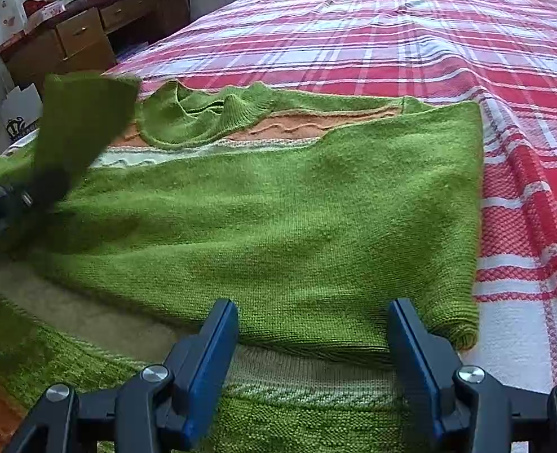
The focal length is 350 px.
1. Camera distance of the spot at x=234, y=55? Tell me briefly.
Somewhere near 41.7 cm.
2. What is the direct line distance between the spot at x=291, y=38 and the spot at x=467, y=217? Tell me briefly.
Best guess: 41.4 cm.
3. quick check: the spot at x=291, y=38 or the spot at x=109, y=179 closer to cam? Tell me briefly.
It's the spot at x=109, y=179.
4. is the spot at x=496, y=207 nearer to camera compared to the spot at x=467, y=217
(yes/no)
No.
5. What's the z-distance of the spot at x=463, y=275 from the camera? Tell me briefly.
I'd say 11.2 cm.
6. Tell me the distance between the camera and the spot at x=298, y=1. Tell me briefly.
Roughly 72.8 cm.
